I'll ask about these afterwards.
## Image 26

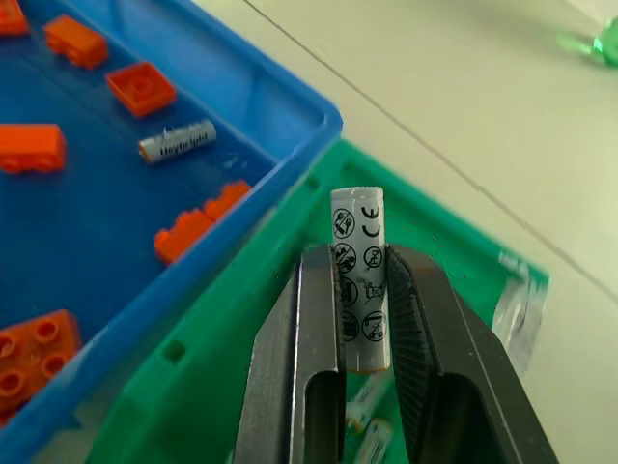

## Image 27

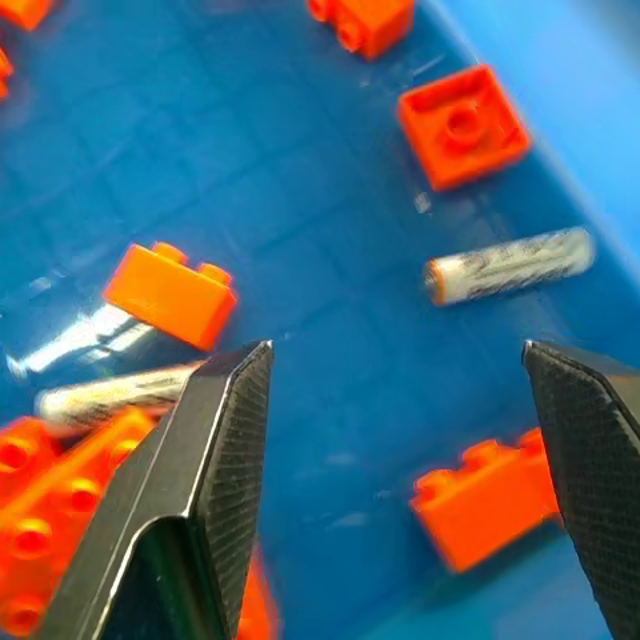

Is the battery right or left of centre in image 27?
right

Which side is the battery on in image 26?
left

